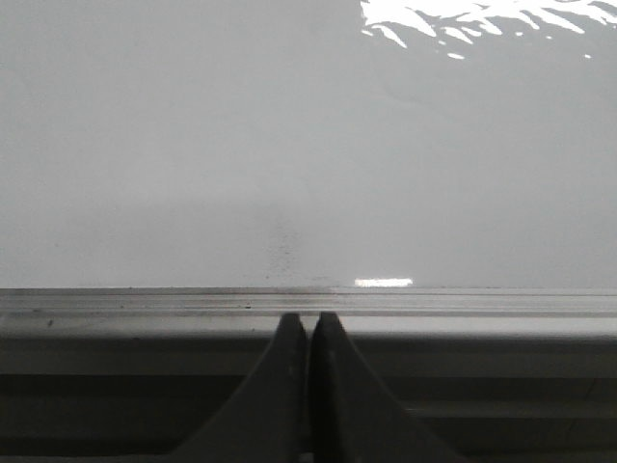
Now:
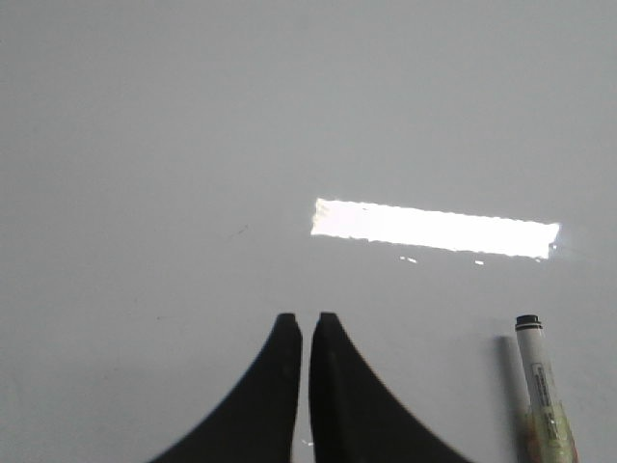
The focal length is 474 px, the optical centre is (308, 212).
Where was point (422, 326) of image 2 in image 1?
out of view
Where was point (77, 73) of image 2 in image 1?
out of view
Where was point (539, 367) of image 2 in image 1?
out of view
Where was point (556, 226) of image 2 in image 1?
out of view
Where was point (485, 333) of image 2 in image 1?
out of view
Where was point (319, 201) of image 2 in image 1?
out of view
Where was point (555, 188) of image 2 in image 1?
out of view
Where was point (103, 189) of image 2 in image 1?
out of view
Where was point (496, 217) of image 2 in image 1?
out of view
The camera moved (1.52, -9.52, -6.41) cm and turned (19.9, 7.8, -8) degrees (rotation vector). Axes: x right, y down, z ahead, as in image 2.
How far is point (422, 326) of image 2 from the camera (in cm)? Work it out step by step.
Match in image 1: out of view, so can't triangulate
Depth ≈ 29.7 cm
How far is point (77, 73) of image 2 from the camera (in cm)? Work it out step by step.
Match in image 1: out of view, so can't triangulate
Depth ≈ 33.8 cm
